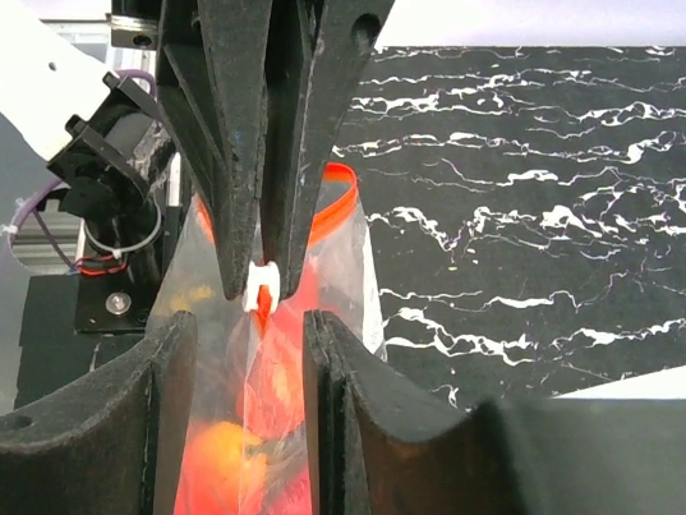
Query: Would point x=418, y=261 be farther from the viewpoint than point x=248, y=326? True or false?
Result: True.
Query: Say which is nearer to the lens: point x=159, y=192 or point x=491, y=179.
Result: Point x=159, y=192.
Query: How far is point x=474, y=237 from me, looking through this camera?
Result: ~532 mm.
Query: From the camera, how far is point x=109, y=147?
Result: ~346 mm.
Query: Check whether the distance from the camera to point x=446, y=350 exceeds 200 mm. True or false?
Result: True.
